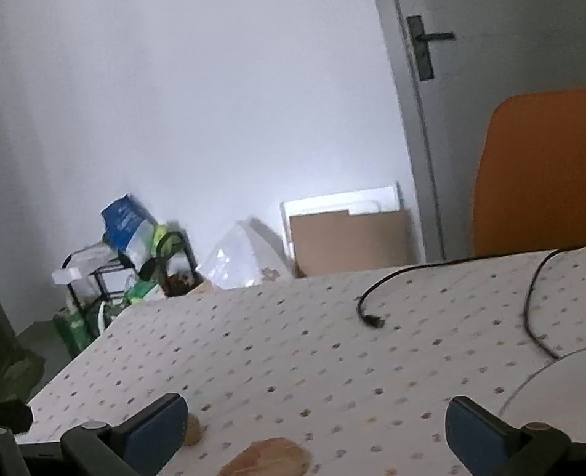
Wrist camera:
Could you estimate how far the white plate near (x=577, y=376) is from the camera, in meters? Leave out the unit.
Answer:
0.236
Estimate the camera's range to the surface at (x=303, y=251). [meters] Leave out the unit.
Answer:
1.834
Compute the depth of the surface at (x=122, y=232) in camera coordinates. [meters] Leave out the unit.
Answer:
1.869
